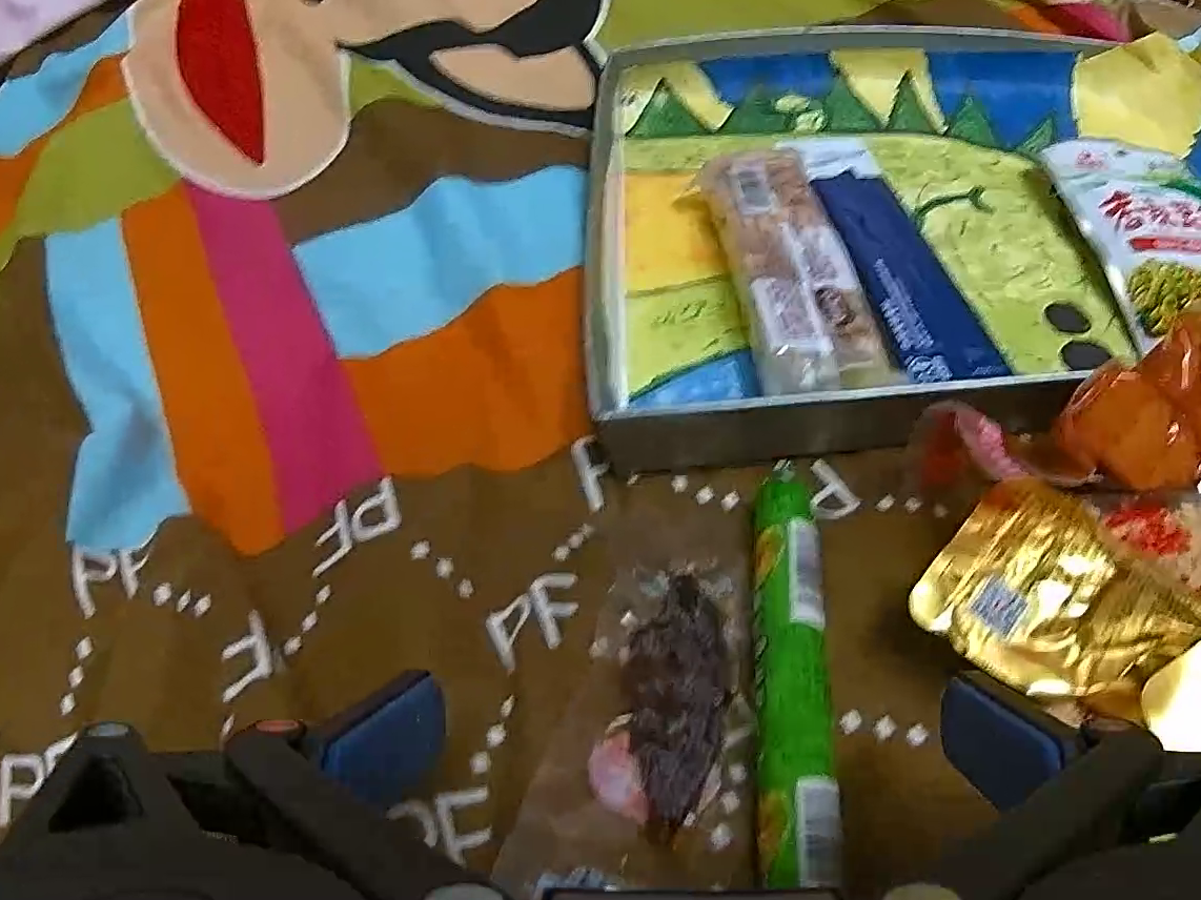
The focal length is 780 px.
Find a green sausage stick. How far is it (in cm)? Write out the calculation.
Location: (794, 676)
Endpoints: (754, 679), (829, 676)
Apparent size = sqrt((829 - 754)^2 + (679 - 676)^2) = 75 px
True size ≈ 1.8 cm
Depth = focal length * true size / apparent size = 780 * 1.8 / 75 = 18.7 cm
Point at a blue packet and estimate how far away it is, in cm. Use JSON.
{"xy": [910, 277], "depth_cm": 28.8}
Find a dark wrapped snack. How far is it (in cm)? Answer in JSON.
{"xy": [678, 708], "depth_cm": 18.5}
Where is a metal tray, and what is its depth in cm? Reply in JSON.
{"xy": [689, 445], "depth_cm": 25.0}
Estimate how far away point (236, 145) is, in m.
0.295
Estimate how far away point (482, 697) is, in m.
0.197
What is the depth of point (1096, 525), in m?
0.192
